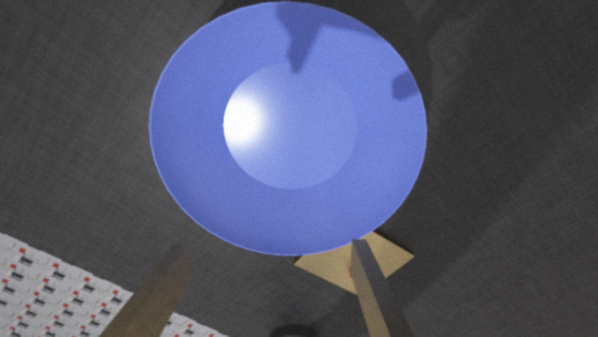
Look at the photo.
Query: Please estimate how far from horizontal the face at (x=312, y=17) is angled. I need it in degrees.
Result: 61 degrees
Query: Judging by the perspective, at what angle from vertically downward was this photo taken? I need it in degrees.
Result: 30 degrees
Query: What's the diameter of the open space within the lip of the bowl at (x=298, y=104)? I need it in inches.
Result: 8.6 inches
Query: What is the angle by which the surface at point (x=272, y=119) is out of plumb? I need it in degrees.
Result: 90 degrees
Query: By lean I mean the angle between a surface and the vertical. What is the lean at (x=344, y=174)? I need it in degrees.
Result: 43 degrees
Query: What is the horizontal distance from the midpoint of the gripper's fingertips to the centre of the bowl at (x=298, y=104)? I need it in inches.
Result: 0.2 inches
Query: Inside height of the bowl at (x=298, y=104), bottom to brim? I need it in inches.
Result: 2.3 inches
